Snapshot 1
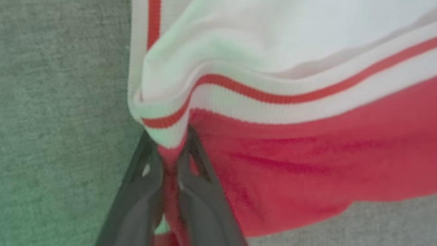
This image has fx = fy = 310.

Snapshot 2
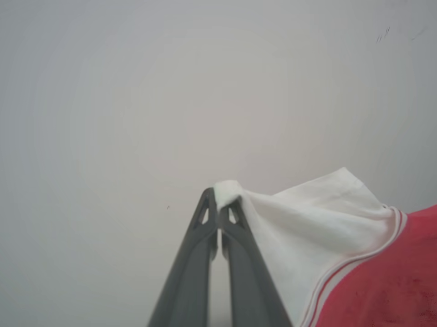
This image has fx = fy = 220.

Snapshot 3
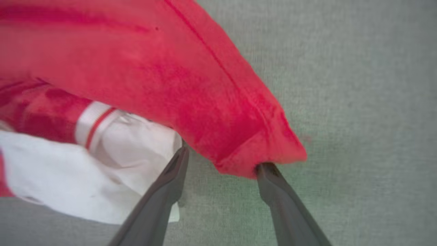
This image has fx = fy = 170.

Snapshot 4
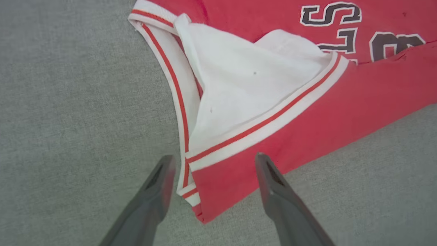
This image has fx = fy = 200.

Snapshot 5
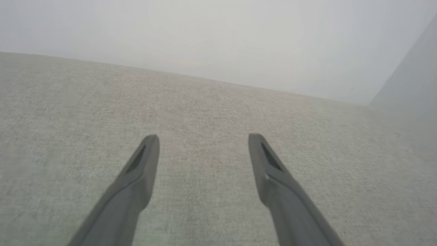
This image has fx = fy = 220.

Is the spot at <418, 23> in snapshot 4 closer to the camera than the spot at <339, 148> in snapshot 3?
no
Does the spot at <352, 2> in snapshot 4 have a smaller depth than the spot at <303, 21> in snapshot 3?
no
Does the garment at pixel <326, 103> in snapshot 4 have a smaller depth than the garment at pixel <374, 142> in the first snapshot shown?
no
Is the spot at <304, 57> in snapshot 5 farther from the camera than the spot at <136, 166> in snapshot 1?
yes
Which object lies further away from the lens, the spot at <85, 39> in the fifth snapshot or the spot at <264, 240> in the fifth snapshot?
spot at <85, 39> in the fifth snapshot
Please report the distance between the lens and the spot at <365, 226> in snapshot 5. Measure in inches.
7.6
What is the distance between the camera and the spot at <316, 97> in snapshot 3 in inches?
5.9
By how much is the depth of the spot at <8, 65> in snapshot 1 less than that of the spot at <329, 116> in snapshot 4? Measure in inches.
3.7
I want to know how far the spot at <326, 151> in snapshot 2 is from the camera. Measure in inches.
21.4
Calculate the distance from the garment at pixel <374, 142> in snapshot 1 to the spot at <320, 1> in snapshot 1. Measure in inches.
2.1
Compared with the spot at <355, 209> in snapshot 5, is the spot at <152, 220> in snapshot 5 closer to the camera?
yes
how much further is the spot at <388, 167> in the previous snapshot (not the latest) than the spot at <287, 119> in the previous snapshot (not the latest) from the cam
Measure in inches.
1.2
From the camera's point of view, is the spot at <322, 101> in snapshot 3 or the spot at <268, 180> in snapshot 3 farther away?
spot at <322, 101> in snapshot 3
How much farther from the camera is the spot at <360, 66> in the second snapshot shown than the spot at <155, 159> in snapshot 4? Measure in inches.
13.5
